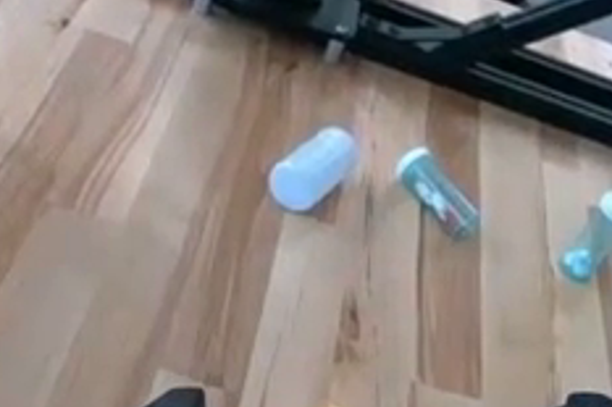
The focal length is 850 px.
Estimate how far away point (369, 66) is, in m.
0.67
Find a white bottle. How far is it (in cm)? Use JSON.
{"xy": [313, 169], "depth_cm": 52.0}
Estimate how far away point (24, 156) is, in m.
0.49
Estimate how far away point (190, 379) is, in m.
0.42
